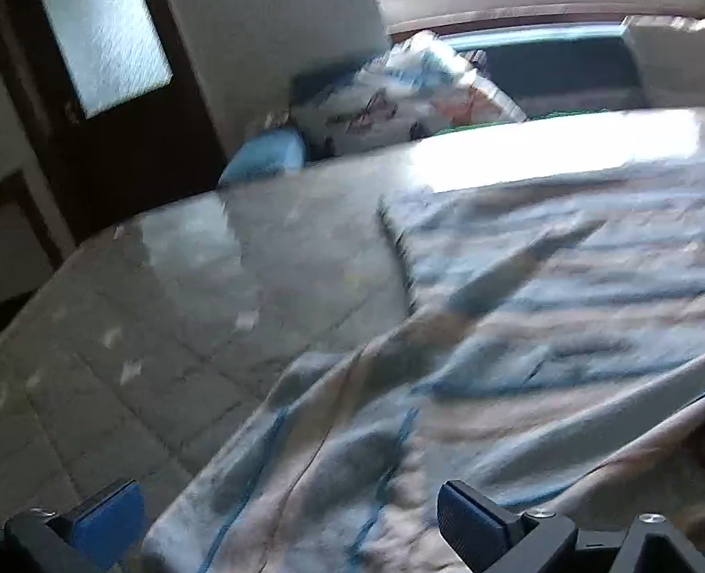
Question: So how far is the surface at (690, 397) from the surface at (125, 91) (metres)?
Answer: 2.58 m.

Question: Along the viewing direction, how far away is the surface at (97, 46) (metres)?
Answer: 2.10 m.

Question: The surface at (97, 46) is how far from the surface at (9, 488) (metres)?
Answer: 2.50 m.

Question: Need depth of the surface at (9, 488) from the camera. Report lengths in metres.
Answer: 0.24 m.

Question: The surface at (481, 7) or the surface at (690, 397), which one's closer?
Answer: The surface at (690, 397).

